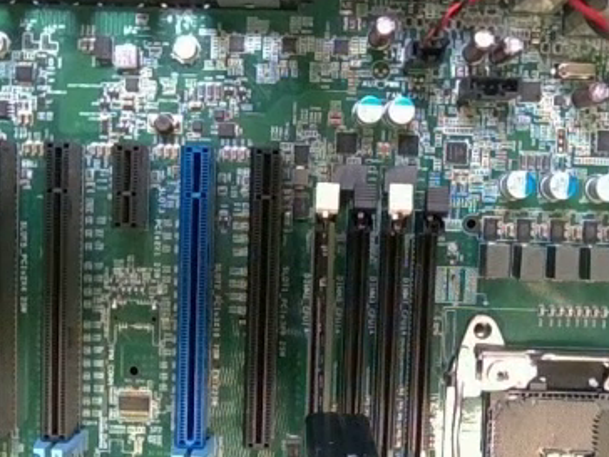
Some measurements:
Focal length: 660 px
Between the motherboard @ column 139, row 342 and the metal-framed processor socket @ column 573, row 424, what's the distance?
Around 137 mm.

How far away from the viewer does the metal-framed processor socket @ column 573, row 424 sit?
It's 204 mm away.

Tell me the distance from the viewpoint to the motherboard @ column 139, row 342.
203 mm from the camera.

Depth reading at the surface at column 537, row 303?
About 204 mm.

